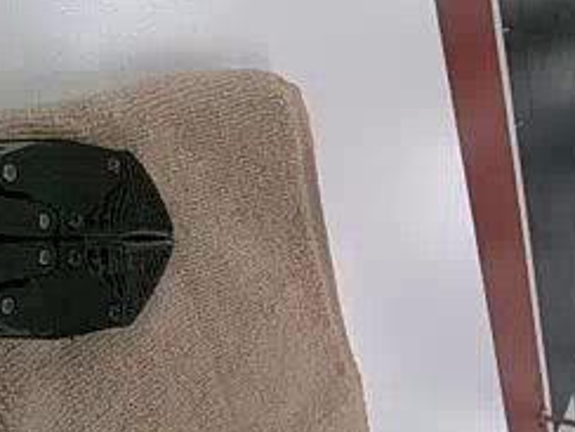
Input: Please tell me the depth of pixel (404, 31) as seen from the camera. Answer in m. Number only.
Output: 0.335
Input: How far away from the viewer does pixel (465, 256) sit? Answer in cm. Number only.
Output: 39.2
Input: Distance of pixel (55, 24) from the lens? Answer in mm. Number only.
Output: 188
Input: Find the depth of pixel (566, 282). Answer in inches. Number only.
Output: 123.8
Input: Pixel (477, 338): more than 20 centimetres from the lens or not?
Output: Yep.
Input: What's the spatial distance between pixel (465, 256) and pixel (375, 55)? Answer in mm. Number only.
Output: 174
